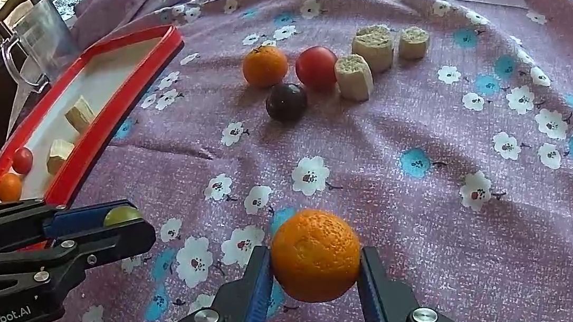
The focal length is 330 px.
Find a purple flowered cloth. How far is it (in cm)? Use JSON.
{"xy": [534, 174], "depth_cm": 15.8}
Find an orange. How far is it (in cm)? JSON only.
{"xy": [314, 247], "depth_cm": 10.8}
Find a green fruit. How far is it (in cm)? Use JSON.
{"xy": [120, 214], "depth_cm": 15.6}
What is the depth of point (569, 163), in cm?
15.3
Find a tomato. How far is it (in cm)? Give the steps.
Position in the image: (314, 67)
Edges: (314, 90), (317, 46)
Span in pixels = √((317 − 314)² + (90 − 46)²) = 44 px
Real span ≈ 3.2 cm
Distance = focal length × real span / span in pixels = 330 × 3.2 / 44 = 24.0 cm
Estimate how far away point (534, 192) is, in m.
0.150
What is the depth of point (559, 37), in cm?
22.3
